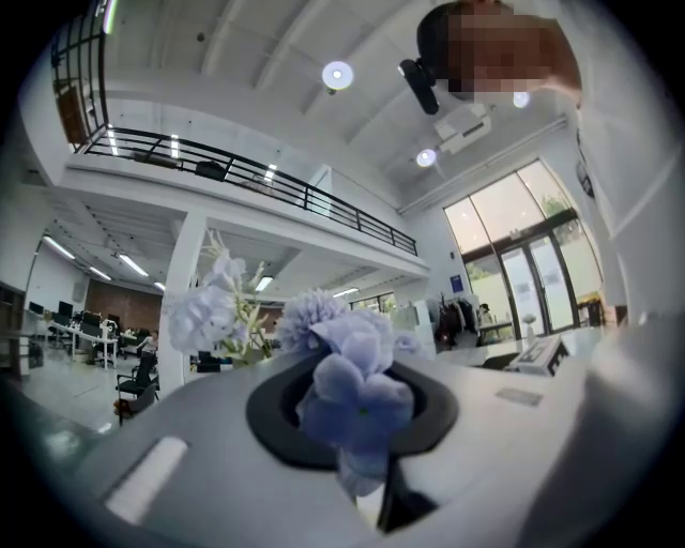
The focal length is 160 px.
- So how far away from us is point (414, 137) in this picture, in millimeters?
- 3756 mm from the camera.
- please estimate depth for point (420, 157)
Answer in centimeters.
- Its depth is about 349.4 cm.
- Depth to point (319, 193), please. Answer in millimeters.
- Looks like 2915 mm.
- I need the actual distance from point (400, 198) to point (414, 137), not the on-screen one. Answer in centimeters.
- Around 219.0 cm, point to point.
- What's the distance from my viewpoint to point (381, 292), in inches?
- About 235.1 in.
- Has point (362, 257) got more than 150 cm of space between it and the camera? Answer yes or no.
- yes
